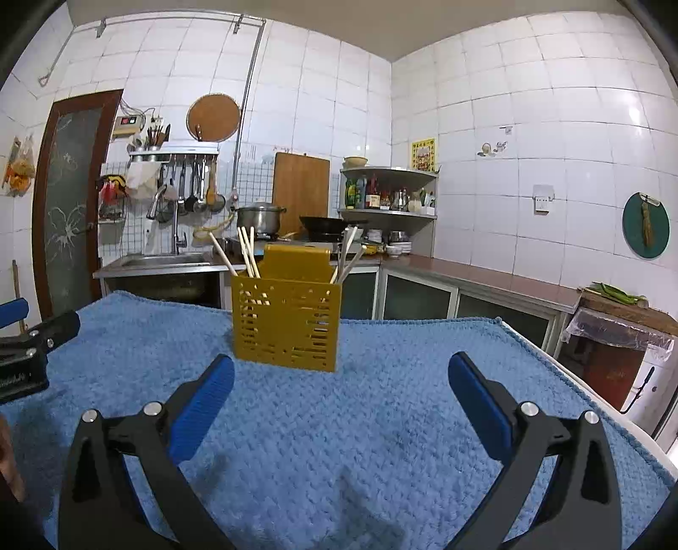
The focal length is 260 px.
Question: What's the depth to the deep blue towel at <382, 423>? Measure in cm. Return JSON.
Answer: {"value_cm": 25.3}

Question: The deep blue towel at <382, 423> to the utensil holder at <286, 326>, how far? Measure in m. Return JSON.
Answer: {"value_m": 0.178}

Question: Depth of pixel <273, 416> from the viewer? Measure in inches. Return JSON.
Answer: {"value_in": 9.9}

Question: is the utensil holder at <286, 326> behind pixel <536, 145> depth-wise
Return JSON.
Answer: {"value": false}

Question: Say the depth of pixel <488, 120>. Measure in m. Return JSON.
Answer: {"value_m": 1.336}

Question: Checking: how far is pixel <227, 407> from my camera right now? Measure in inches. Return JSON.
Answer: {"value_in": 9.9}

